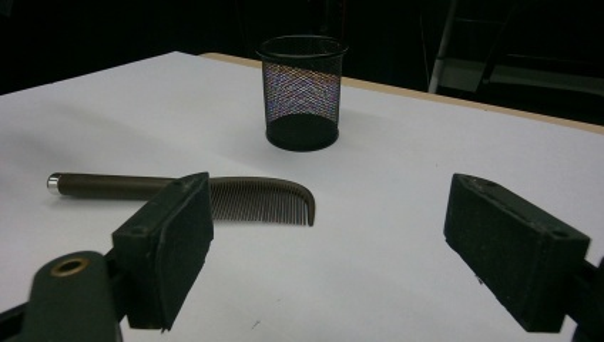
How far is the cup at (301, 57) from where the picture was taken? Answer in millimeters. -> 265 mm
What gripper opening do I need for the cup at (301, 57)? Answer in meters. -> 0.07 m
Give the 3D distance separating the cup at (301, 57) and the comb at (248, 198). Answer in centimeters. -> 13 cm
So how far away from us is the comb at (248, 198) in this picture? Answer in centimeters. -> 26 cm
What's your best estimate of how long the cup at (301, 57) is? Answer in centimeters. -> 12 cm
